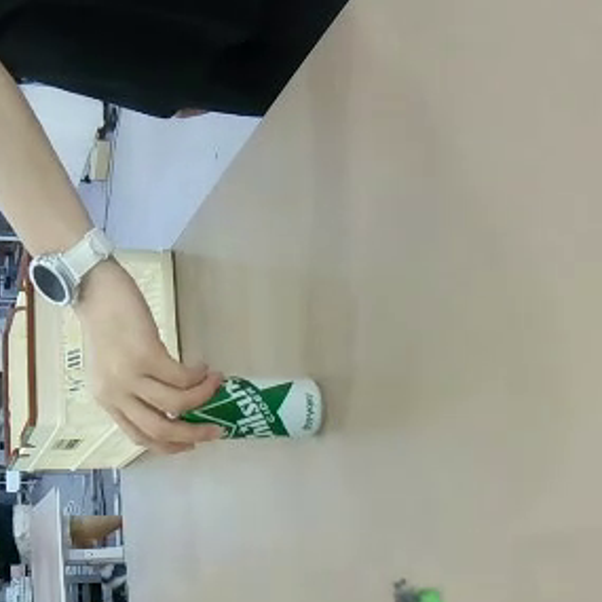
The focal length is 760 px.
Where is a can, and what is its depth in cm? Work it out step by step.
Location: (256, 408)
Edge pixels: (201, 407), (322, 407)
Span in pixels = 322 - 201 = 121 px
True span ~ 10.7 cm
Distance = focal length * true span / span in pixels = 760 * 10.7 / 121 = 67.2 cm
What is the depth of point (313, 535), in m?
0.675
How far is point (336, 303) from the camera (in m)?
0.632
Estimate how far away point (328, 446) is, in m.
0.648
